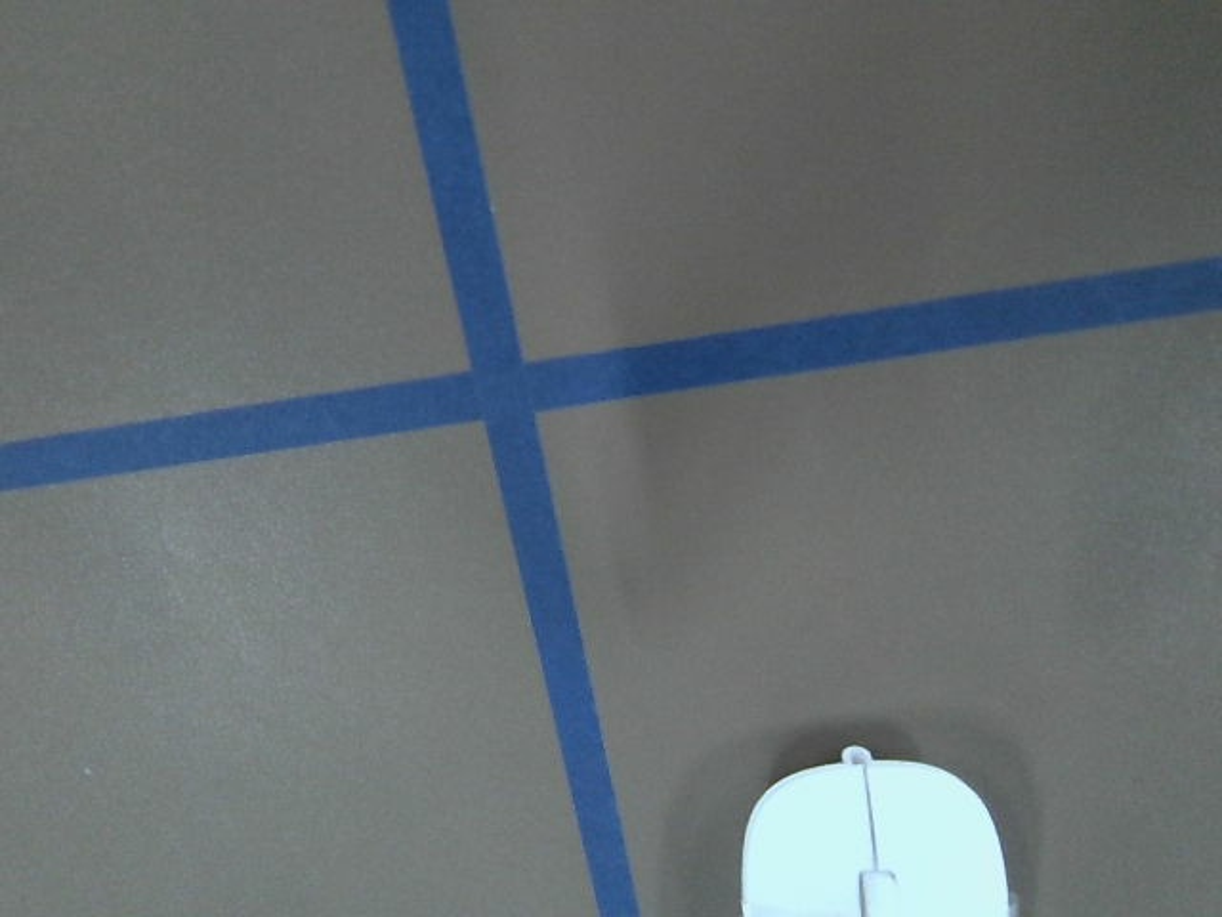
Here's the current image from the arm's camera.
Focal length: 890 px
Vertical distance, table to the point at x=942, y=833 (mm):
19
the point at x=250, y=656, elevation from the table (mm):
0
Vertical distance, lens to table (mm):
167
